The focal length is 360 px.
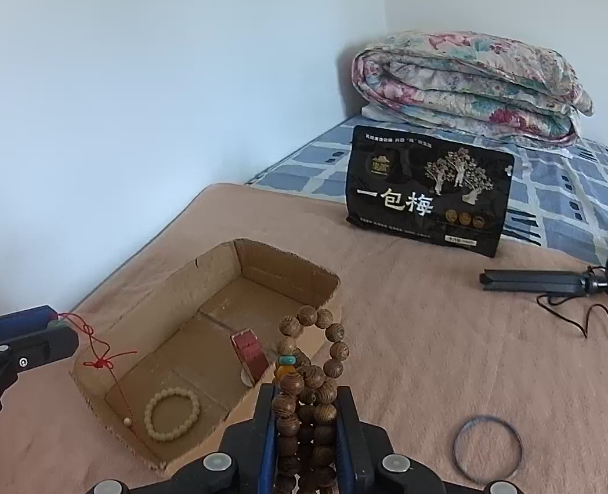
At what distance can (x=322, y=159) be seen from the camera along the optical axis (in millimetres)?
858

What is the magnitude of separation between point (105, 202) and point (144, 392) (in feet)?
1.049

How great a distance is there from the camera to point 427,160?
0.471 meters

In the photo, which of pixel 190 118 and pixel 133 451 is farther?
pixel 190 118

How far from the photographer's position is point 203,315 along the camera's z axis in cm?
41.7

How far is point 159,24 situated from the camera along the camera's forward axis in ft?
1.604

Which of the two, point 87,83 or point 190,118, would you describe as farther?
point 190,118

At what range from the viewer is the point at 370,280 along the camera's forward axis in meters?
0.451

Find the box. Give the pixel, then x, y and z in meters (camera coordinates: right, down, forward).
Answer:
(204, 266), at (-0.122, 0.022, 0.425)

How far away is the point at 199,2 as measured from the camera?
0.541 m

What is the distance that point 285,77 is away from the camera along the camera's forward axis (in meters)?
0.829

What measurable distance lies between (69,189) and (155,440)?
376 mm

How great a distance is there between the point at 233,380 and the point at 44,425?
0.812ft

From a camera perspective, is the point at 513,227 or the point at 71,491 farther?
the point at 513,227

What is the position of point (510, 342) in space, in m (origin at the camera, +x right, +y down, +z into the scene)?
(0.235, 0.100, 0.342)

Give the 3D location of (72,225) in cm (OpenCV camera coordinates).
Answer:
(-34.4, -4.5, 45.2)

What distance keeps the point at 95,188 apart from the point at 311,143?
24.82 inches

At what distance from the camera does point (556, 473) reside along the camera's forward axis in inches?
8.27

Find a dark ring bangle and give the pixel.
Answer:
(487, 447)
